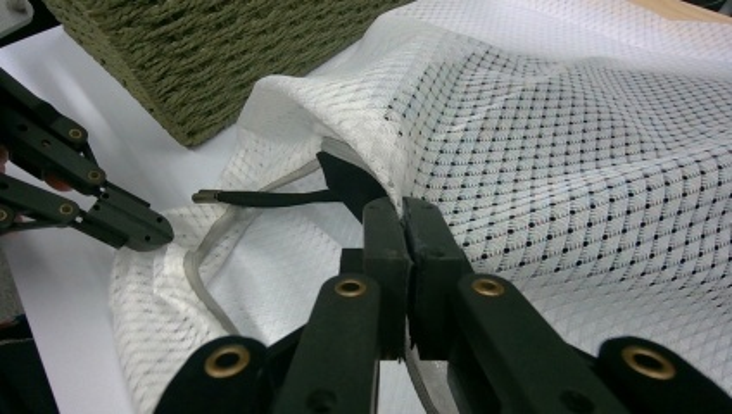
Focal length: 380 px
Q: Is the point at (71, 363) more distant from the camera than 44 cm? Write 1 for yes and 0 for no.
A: 0
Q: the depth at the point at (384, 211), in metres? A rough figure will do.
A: The point at (384, 211) sits about 0.10 m away.
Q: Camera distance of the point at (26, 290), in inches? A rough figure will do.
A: It's about 9 in away.
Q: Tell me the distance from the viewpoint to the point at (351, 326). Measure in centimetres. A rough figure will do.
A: About 6 cm.
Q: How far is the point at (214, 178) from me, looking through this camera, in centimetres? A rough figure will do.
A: Around 27 cm.
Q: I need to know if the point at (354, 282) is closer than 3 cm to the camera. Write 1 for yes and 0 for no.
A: 0
